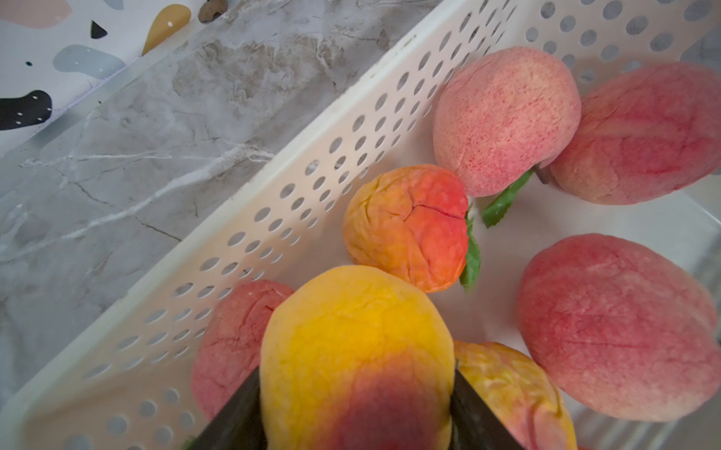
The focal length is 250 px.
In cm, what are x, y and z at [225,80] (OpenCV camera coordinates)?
(-10.6, -10.6, 20.3)

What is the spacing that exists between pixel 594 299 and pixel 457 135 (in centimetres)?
8.8

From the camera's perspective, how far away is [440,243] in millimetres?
116

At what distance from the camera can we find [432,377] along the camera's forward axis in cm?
6.8

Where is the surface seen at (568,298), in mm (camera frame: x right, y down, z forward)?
(89, 30, 110)

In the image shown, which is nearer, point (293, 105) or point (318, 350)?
point (318, 350)

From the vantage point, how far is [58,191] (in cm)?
18.4

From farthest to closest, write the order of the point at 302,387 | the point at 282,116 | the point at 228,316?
the point at 282,116, the point at 228,316, the point at 302,387

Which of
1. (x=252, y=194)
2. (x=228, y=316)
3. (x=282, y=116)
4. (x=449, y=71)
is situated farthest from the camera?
(x=282, y=116)

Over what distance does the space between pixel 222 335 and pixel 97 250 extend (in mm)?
140

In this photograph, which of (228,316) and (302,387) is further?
(228,316)

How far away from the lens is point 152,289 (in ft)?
0.29

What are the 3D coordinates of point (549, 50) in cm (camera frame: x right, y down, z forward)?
(12.4, -10.7, 17.5)

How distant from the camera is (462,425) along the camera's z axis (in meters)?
0.06

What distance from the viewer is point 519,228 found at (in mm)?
167

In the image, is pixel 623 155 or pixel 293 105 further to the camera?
pixel 293 105

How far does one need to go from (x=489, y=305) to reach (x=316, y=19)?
24.1cm

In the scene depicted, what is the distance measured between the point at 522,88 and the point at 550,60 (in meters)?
0.02

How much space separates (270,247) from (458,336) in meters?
0.12

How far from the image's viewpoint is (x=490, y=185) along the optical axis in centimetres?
13.1

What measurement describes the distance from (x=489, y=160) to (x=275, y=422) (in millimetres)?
127

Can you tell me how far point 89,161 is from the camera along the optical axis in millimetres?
189

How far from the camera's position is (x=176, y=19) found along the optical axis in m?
0.23
